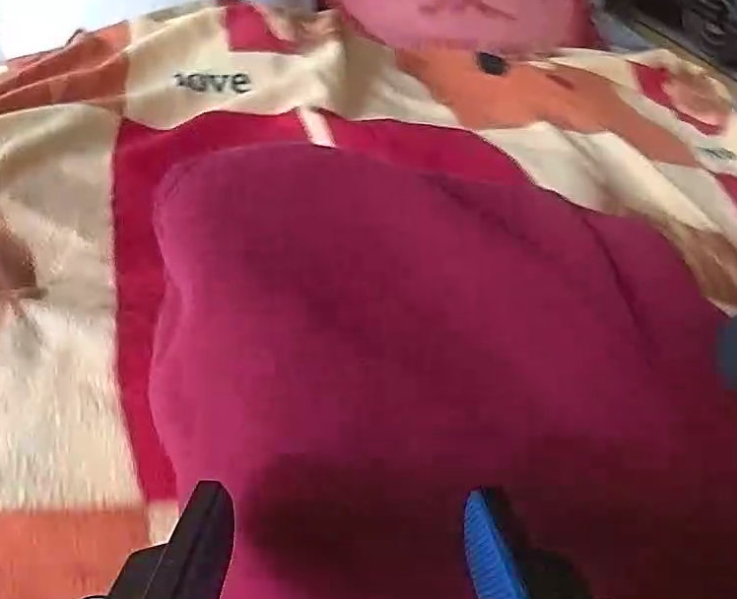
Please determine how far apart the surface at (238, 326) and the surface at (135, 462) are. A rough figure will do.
Approx. 3 in
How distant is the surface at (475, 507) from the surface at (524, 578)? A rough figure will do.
Approx. 1 in
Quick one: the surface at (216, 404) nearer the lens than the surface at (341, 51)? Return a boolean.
True
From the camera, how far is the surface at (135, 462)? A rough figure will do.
Approx. 7 in
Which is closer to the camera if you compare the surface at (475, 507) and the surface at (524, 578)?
The surface at (524, 578)
